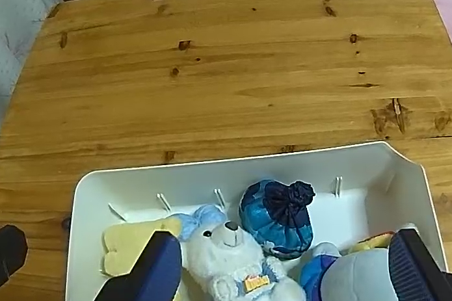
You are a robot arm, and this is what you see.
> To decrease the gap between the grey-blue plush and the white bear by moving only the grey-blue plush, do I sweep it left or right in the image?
left
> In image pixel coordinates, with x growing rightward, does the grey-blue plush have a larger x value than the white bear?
yes
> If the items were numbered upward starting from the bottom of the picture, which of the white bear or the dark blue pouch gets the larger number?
the dark blue pouch
